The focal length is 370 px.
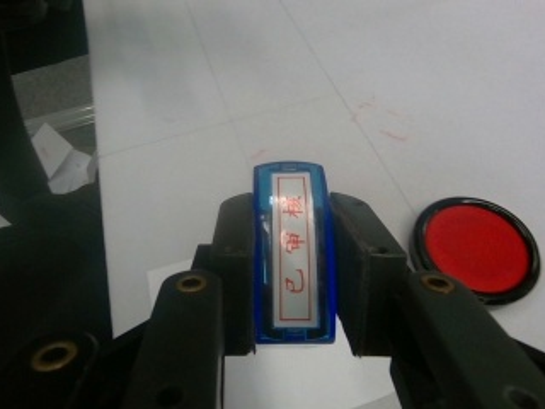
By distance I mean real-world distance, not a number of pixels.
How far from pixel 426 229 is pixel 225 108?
0.587 feet

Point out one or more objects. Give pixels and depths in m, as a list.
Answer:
- glossy blue rectangular stamp (293, 256): 0.087 m

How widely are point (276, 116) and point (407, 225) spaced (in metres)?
0.131

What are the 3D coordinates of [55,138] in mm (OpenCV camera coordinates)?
(-639, -193, 1059)

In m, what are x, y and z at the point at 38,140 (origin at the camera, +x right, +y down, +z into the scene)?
(-0.676, -0.184, 1.036)

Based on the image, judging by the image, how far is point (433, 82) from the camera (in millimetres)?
311

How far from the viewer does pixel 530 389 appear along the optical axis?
0.049m

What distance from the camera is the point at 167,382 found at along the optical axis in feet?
0.157

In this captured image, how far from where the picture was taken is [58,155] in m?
1.048

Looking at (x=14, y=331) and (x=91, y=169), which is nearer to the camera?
(x=14, y=331)

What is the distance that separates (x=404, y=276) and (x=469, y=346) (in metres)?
0.021

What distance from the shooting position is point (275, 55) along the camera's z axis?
336mm

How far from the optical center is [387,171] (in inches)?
10.41

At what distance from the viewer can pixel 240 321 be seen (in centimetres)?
7.7

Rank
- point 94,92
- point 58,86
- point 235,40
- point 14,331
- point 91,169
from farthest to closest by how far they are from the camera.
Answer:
point 58,86
point 91,169
point 235,40
point 94,92
point 14,331

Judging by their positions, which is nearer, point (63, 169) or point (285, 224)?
point (285, 224)

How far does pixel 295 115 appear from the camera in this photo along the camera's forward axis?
0.296 meters

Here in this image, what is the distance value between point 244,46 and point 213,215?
18.2cm
